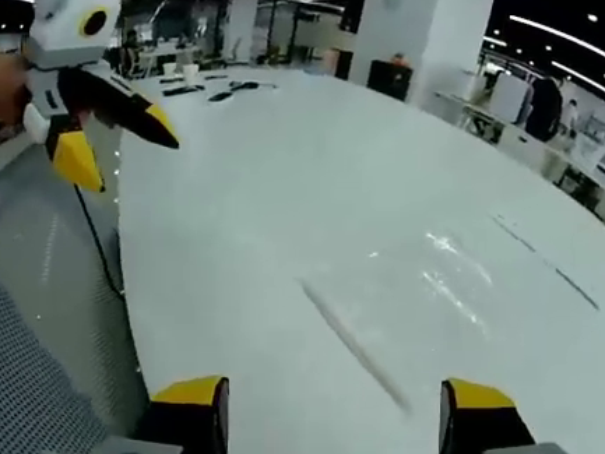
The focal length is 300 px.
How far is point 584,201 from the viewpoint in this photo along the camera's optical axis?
2860 mm

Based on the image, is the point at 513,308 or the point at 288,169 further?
the point at 288,169

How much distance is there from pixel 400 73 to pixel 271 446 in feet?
9.282

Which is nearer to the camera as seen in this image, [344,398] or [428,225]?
[344,398]

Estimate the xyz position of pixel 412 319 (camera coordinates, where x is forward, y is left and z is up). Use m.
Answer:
(0.269, -0.109, -0.092)

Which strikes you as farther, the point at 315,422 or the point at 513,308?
the point at 513,308

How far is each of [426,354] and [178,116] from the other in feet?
2.566

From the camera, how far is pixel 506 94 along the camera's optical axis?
183.3 centimetres

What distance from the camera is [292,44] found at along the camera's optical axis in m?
5.314

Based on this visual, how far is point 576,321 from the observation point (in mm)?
267

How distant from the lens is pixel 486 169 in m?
0.693

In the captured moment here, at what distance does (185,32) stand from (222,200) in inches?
229.61

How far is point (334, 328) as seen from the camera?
9.98 inches

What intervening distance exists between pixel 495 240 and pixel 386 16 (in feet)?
10.043

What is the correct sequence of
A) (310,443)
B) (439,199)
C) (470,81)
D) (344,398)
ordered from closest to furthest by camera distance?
(310,443)
(344,398)
(439,199)
(470,81)

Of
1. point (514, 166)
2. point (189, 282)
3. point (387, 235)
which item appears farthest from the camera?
point (514, 166)

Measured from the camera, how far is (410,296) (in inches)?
11.55

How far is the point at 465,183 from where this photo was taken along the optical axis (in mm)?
572

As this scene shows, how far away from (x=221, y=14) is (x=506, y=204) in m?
6.019

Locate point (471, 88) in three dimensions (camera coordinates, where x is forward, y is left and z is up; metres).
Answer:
(2.097, -1.455, 1.258)

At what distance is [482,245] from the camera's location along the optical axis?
0.391m

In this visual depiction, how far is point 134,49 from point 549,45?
743.8 cm

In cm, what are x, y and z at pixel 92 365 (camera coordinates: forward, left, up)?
(17.9, 17.7, -10.9)
